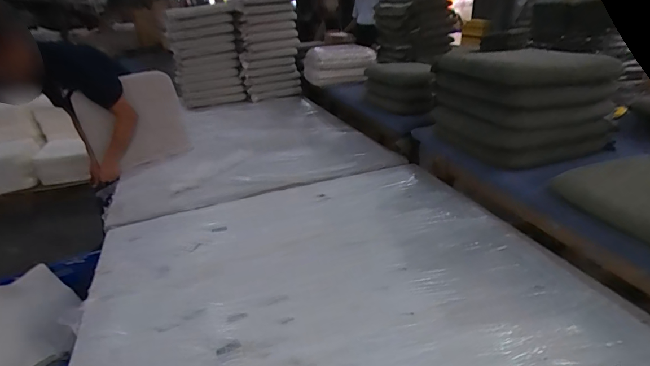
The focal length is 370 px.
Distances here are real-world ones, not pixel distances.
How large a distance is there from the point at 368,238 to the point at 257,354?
46.9cm

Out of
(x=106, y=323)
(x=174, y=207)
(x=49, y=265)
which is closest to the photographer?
(x=106, y=323)

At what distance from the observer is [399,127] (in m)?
1.583

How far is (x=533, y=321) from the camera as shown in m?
0.802

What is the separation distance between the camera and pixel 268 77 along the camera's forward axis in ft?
8.714

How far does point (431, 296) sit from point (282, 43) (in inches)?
82.39

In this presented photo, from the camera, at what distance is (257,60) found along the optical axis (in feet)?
8.263

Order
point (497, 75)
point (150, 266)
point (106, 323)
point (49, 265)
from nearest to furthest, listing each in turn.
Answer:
1. point (106, 323)
2. point (150, 266)
3. point (497, 75)
4. point (49, 265)

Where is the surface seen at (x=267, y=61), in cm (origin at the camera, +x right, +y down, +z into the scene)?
(-40.3, -84.7, 256.2)

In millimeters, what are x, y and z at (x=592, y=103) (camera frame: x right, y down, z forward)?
(820, -243, 1126)

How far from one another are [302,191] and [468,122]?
0.674m

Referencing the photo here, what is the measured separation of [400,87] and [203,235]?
3.157 feet

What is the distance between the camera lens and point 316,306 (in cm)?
88.9

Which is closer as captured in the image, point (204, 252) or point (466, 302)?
point (466, 302)

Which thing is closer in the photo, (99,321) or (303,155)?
(99,321)

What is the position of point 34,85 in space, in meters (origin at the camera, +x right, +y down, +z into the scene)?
(-1.339, -0.449, 1.696)

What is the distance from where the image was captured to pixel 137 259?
108.9cm

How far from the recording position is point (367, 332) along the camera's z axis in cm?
81.1

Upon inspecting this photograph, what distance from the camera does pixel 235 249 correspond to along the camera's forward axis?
1073 millimetres

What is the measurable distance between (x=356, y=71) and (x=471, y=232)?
153.4 centimetres

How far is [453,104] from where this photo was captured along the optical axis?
136.4 centimetres

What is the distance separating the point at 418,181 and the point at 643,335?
78.8 centimetres

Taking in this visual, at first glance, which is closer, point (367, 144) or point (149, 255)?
point (149, 255)
